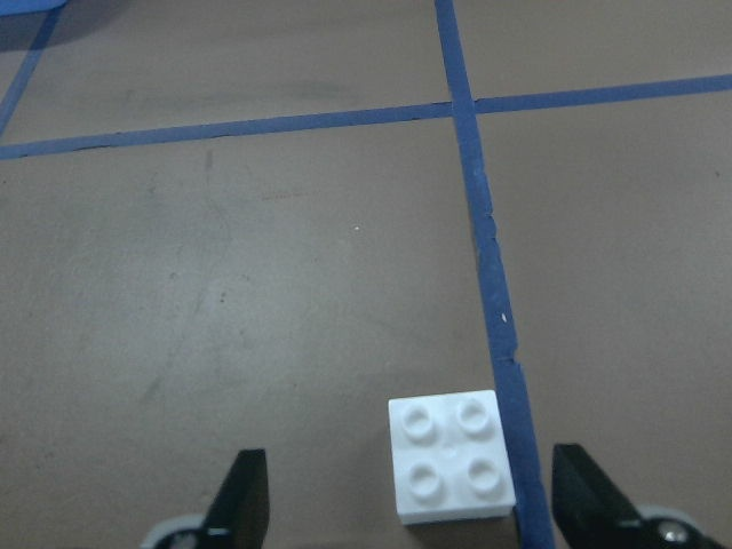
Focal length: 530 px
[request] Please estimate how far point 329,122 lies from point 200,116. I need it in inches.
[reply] 2.7 inches
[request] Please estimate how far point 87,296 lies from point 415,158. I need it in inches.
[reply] 5.9 inches
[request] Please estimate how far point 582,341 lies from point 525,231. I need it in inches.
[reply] 1.9 inches
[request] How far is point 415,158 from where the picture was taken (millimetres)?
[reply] 237 millimetres
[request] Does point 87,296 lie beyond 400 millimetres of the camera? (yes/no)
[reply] No
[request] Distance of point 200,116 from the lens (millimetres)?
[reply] 267 millimetres
